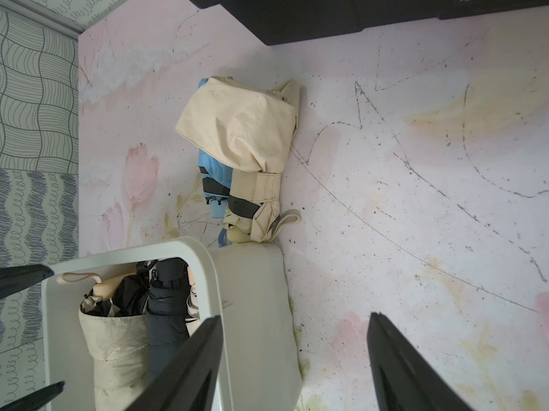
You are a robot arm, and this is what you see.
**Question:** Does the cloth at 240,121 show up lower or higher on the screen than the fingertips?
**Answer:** higher

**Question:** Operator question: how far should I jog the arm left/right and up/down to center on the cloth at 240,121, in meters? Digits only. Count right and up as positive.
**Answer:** -0.051, 0.044

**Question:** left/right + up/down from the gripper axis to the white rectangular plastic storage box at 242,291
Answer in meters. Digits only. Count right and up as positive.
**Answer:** -0.044, -0.075

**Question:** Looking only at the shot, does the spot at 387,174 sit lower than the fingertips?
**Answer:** no

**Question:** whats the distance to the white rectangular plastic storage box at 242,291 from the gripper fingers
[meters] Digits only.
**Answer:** 0.123

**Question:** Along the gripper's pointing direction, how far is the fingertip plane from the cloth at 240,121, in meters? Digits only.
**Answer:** 0.165

